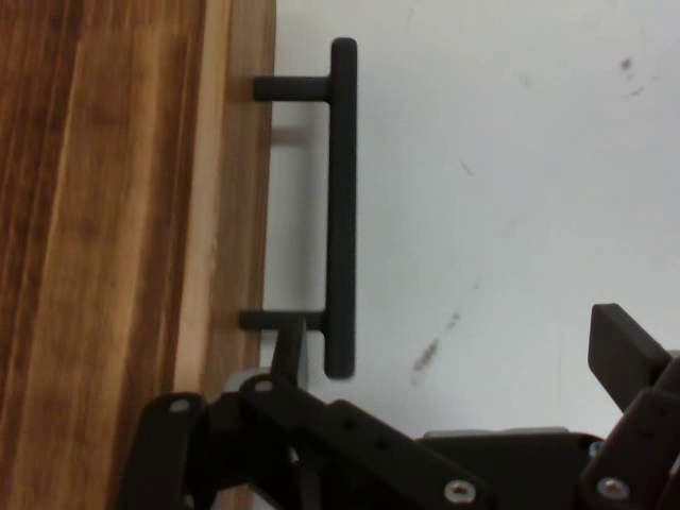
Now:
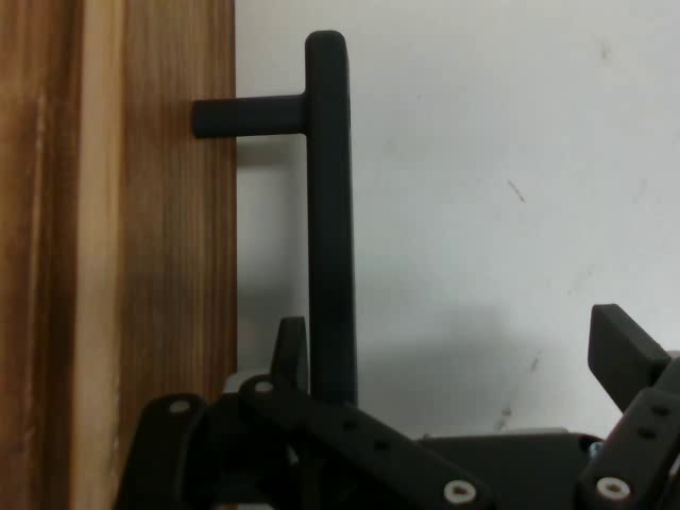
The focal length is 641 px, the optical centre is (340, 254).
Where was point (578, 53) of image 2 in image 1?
[510, 82]
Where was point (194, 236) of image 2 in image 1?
[249, 161]
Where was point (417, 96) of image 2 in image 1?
[400, 103]
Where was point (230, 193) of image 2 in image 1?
[265, 155]
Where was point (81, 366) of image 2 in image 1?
[197, 189]
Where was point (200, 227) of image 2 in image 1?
[252, 159]
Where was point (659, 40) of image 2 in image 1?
[564, 77]
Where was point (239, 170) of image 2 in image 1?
[272, 146]
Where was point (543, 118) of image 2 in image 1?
[486, 122]
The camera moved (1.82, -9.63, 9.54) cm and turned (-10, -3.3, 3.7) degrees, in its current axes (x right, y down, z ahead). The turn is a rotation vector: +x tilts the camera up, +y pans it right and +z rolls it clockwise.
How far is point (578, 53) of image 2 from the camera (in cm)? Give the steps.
In image 1: (510, 82)
Lens distortion: small
Without the rotation = (510, 82) rotated by (10, 3.3, -3.7) degrees = (547, -63)
Shift in y = -63 - 53 = -116 px
Pixels from centre = -63 - 254 = -317 px
Depth = (focal length × move down - pixels from centre × move ahead) / shift = (641 × (-9.63) - (-317) × 9.54) / (-116) = (-6172.83 - (-3024.18)) / (-116) = -3148.65 / (-116) = 27.1 cm
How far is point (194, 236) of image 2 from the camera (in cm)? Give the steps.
In image 1: (249, 161)
Lens distortion: small
Without the rotation = (249, 161) rotated by (10, 3.3, -3.7) degrees = (274, 49)
Shift in y = 49 - 236 = -187 px
Pixels from centre = 49 - 254 = -205 px
Depth = (focal length × move down - pixels from centre × move ahead) / shift = (641 × (-9.63) - (-205) × 9.54) / (-187) = (-6172.83 - (-1955.7)) / (-187) = -4217.13 / (-187) = 22.6 cm
